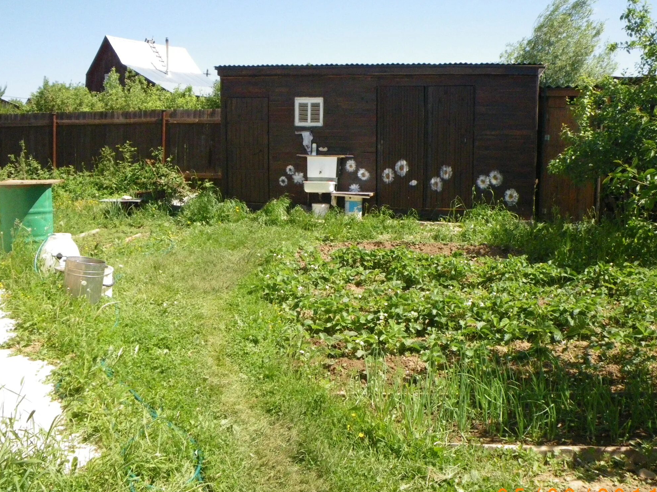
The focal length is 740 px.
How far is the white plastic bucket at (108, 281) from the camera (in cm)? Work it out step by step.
Endpoints: (110, 265), (106, 297)
Actual span ≈ 31.1 cm
Apparent span = sqrt((110 - 106)^2 + (297 - 265)^2) = 32 px
Depth = focal length * actual span / apparent span = 740 * 31.1 / 32 = 719.2 cm
